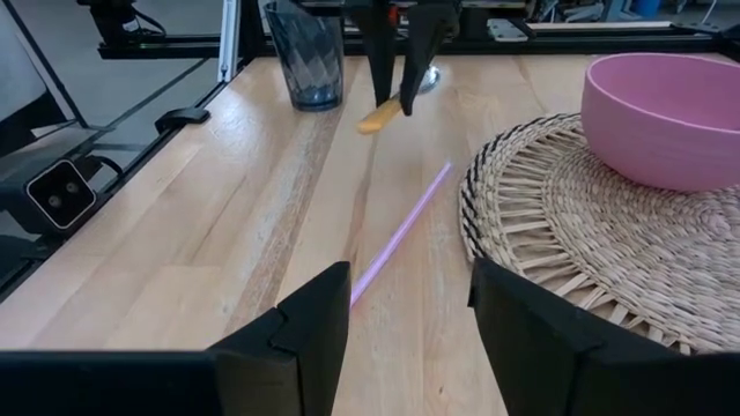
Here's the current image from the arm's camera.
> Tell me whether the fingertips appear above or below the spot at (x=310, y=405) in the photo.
above
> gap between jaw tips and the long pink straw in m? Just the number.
0.146
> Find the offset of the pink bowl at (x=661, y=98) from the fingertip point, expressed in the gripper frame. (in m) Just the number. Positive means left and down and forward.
-0.258, -0.032, 0.263
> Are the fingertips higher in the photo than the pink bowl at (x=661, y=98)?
no
